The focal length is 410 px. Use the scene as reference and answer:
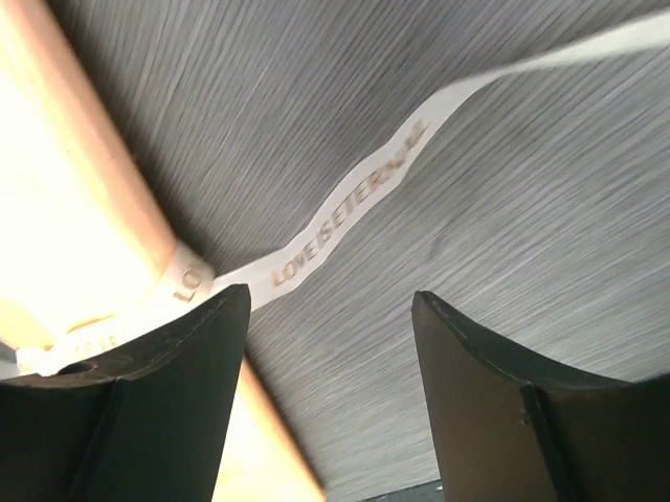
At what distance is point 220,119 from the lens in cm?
18.8

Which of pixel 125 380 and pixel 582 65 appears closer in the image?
pixel 125 380

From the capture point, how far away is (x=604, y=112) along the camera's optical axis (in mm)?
140

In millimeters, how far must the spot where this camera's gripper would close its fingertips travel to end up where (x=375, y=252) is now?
60

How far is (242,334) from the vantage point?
14.5cm

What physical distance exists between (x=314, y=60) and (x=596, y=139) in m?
0.109

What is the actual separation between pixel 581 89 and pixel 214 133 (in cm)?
15.2

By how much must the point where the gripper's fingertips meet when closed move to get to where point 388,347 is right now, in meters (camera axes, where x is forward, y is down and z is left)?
(0.088, 0.038, -0.033)

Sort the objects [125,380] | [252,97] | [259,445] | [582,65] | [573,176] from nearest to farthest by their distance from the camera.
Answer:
[125,380] → [582,65] → [573,176] → [252,97] → [259,445]

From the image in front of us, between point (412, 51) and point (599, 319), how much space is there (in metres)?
0.143

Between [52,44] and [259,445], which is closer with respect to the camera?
[52,44]

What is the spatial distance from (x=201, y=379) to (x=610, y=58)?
0.515ft

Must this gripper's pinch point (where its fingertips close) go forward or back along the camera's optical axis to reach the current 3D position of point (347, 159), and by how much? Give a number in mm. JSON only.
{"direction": "forward", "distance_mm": 30}

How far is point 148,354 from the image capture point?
0.086 m

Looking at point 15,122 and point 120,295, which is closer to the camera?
point 15,122

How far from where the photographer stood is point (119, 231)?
0.652 feet

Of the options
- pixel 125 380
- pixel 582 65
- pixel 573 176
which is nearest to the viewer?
pixel 125 380

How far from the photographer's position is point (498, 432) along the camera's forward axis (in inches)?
2.90

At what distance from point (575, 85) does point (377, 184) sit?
3.21 inches

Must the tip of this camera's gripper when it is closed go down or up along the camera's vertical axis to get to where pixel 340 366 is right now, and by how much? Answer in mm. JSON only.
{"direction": "down", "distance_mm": 56}

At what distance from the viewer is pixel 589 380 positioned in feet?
0.226

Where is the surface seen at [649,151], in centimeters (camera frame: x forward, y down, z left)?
(14.2, -3.5, -11.0)

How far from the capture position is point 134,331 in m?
0.231

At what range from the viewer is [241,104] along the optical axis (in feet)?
0.592

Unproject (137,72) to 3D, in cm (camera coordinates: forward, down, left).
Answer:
(18.7, -8.2, 9.2)

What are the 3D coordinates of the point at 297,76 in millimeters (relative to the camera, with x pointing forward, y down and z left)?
(166, -71, 16)

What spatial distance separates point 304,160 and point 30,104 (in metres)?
0.114
